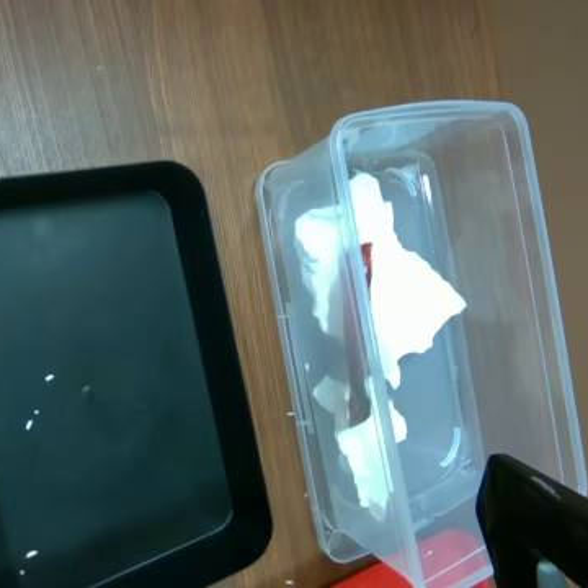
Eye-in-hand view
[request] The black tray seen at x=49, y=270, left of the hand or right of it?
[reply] left
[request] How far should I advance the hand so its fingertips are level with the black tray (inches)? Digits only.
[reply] 9.5
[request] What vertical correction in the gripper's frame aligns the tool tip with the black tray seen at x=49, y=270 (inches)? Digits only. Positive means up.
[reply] -2.5
